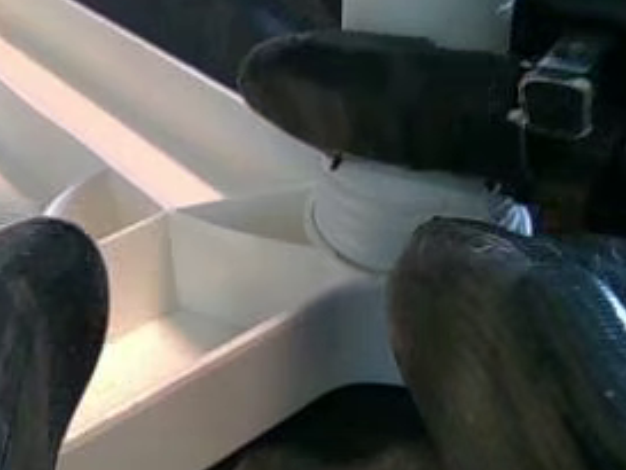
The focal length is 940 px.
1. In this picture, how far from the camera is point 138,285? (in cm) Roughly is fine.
22
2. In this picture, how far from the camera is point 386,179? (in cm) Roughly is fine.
19
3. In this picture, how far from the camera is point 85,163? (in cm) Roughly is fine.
25
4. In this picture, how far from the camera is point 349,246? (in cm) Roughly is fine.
21
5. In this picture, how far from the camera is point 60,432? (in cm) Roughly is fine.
9
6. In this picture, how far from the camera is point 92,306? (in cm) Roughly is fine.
9
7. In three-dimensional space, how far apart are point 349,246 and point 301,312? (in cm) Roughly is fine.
2
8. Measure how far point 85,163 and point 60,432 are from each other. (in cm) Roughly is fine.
17
